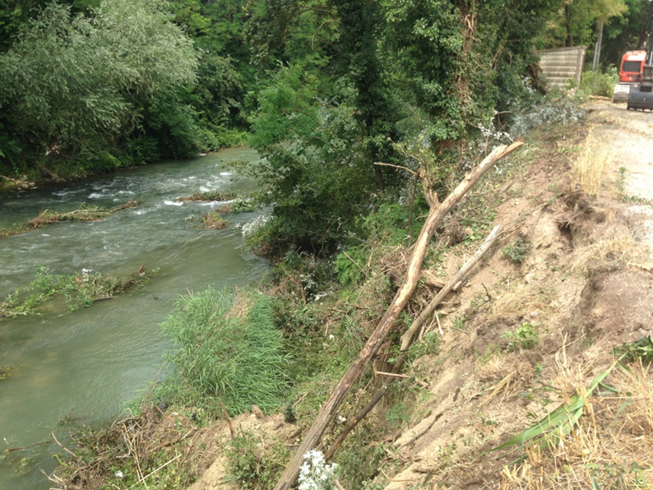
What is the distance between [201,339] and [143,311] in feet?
10.1

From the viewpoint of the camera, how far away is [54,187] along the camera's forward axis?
19375 millimetres

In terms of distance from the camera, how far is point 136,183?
806 inches

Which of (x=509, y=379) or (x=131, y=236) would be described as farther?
(x=131, y=236)

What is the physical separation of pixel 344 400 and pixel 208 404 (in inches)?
83.0

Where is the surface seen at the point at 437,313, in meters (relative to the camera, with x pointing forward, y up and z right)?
(5.95, -0.82, 1.33)

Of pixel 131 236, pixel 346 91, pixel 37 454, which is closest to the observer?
pixel 37 454

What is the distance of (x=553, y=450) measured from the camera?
122 inches

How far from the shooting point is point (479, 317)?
5.41 metres

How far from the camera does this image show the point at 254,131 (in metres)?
12.7

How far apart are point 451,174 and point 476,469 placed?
6.12m

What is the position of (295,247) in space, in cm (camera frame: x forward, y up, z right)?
(1236, -5, -77)

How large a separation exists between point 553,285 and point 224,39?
3318 centimetres

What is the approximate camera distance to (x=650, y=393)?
10.3 ft

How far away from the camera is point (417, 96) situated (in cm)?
986

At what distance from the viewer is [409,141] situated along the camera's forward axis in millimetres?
11031

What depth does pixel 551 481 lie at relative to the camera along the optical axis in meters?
2.92

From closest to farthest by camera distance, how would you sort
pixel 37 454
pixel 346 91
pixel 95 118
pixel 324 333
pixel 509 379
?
pixel 509 379, pixel 37 454, pixel 324 333, pixel 346 91, pixel 95 118

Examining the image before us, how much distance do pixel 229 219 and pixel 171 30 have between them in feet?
41.8

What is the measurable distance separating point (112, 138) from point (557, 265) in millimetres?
21734

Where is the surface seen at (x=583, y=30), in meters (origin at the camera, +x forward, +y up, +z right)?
(27.34, 11.87, 14.19)

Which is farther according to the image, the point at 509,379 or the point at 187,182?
the point at 187,182

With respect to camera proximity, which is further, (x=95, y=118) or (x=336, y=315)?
(x=95, y=118)
